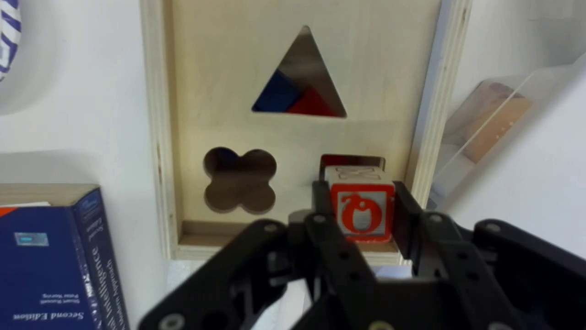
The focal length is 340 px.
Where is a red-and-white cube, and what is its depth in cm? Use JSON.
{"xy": [362, 215], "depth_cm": 15.7}
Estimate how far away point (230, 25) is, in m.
0.152
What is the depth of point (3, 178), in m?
0.302
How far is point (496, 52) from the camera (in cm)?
28.2
